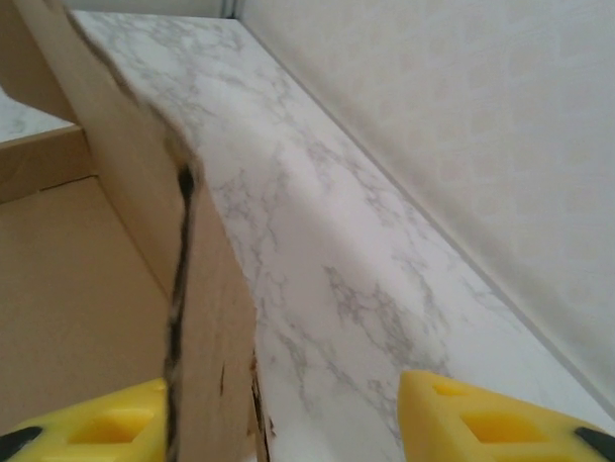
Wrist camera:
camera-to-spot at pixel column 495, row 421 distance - 70 mm
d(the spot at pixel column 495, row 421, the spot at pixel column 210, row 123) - 487 mm
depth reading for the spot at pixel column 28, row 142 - 302 mm
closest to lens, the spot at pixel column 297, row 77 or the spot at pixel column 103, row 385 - the spot at pixel column 103, row 385
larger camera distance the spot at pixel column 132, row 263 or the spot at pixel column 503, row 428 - the spot at pixel column 132, row 263
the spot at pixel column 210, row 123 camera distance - 500 mm
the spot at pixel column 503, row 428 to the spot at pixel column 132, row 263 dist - 305 mm
